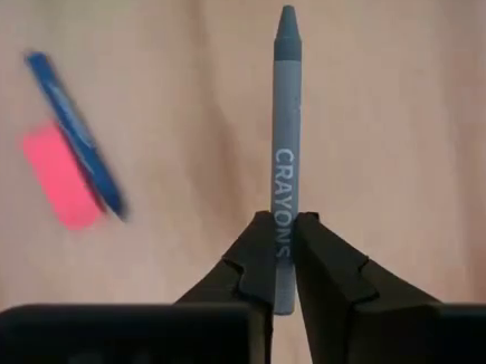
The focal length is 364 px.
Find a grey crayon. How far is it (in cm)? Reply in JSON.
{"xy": [283, 129], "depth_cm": 10.5}
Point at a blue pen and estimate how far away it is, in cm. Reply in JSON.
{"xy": [76, 132], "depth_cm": 17.1}
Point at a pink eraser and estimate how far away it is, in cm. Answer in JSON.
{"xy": [60, 190], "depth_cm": 17.4}
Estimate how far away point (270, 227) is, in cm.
9.4
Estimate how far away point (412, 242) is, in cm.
18.5
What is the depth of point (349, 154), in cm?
18.0
